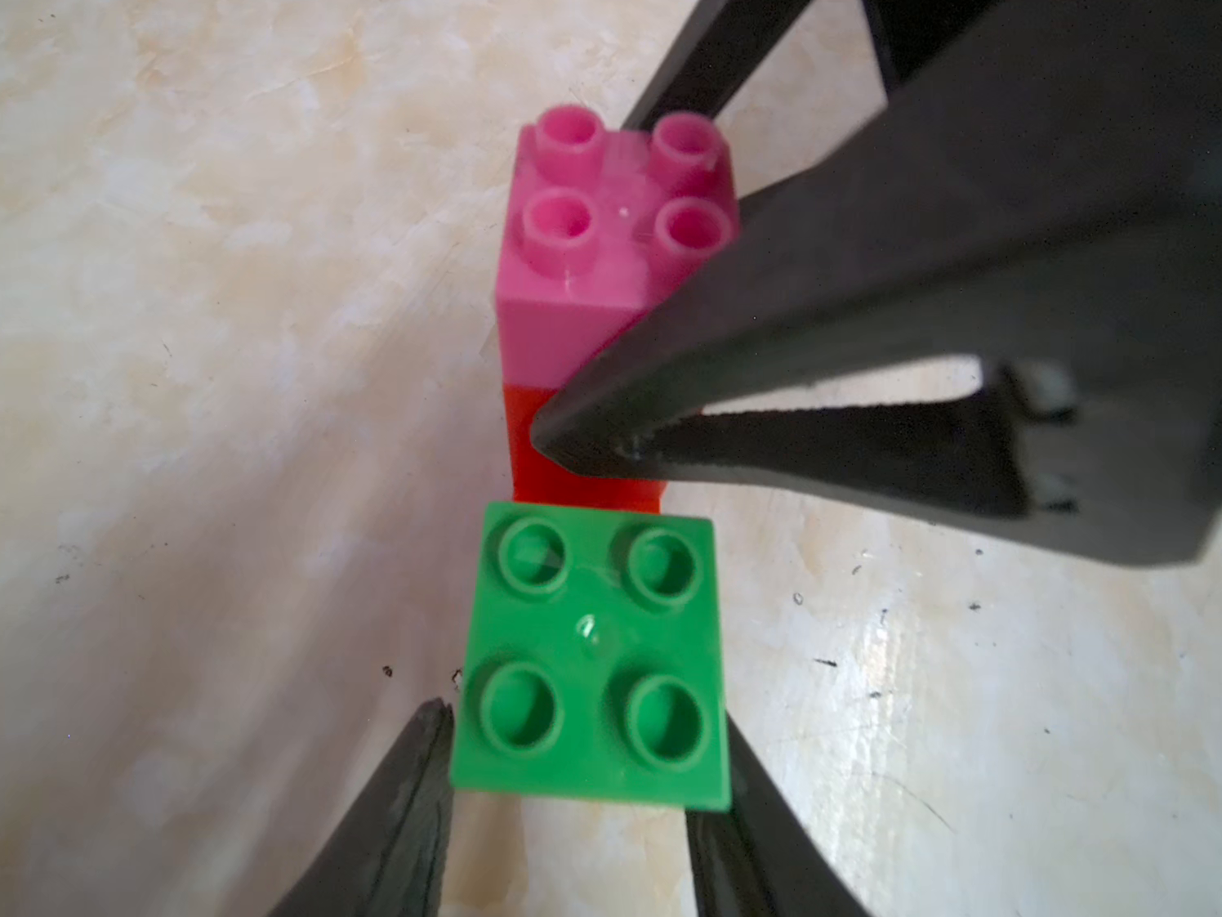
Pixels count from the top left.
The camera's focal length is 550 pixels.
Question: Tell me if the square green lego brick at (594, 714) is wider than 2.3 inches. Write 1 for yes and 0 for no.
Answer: 0

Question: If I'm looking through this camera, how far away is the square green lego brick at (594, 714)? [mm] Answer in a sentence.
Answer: In camera coordinates, the square green lego brick at (594, 714) has a depth of 63 millimeters.

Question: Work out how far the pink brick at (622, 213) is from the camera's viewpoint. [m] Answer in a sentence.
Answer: The distance between the lens and the pink brick at (622, 213) is 0.073 meters.

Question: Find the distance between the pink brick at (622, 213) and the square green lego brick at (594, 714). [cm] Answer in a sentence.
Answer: The vector from the pink brick at (622, 213) to the square green lego brick at (594, 714) has a length of 5.8 centimeters.

